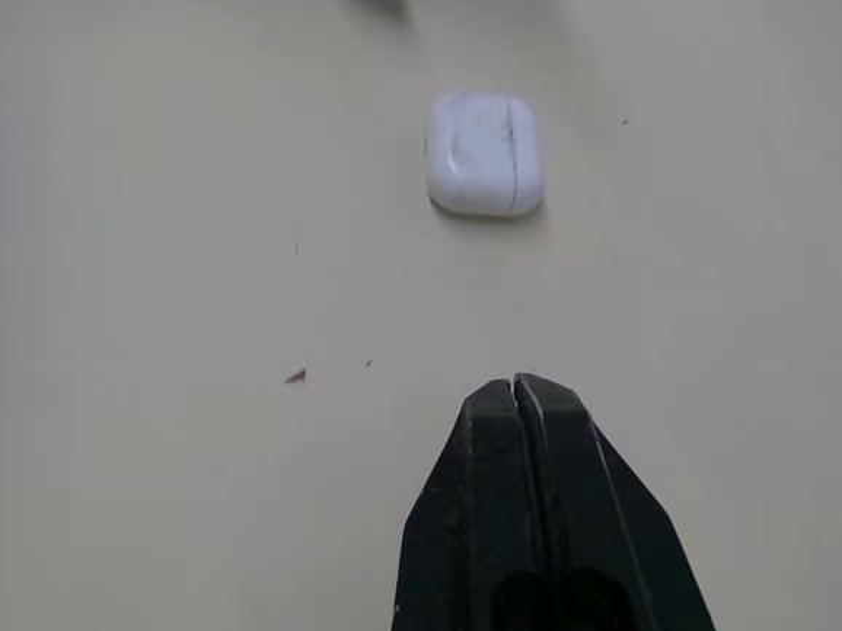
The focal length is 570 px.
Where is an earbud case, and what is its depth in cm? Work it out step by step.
Location: (487, 150)
Edges: (426, 155), (542, 155)
Span in the image = 542 - 426 = 116 px
Physical span ≈ 4.5 cm
Depth = focal length * physical span / span in the image = 570 * 4.5 / 116 = 22.1 cm
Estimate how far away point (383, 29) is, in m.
0.251
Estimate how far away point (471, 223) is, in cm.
21.6
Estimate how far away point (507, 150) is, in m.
0.212
